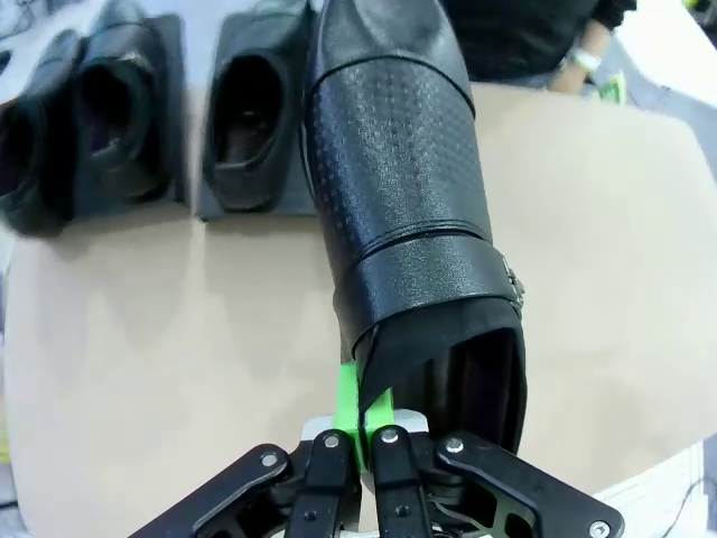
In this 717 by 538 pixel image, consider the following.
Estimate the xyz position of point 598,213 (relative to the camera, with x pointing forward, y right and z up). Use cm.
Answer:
(50.7, 34.3, 8.9)

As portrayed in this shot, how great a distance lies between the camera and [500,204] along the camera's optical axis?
49.0 cm

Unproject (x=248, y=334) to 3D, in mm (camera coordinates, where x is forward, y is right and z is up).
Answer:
(413, -115, -61)

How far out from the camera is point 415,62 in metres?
0.13

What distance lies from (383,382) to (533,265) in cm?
41.6

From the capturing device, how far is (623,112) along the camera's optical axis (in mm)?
582

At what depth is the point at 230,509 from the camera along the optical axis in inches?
3.30

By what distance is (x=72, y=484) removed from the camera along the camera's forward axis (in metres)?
0.34

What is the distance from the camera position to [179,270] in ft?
1.39

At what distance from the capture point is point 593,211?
0.51m

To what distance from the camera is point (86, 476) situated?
1.132ft

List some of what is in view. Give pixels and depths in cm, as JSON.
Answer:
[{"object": "black leather strap shoe", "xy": [402, 212], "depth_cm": 12.2}]

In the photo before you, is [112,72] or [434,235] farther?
[112,72]

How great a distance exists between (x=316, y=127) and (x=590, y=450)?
1.588 feet

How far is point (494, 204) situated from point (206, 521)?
48.2 centimetres

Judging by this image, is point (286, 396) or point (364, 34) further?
point (286, 396)

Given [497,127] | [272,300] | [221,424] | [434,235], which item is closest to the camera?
[434,235]

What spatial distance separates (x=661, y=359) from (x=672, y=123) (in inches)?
19.28
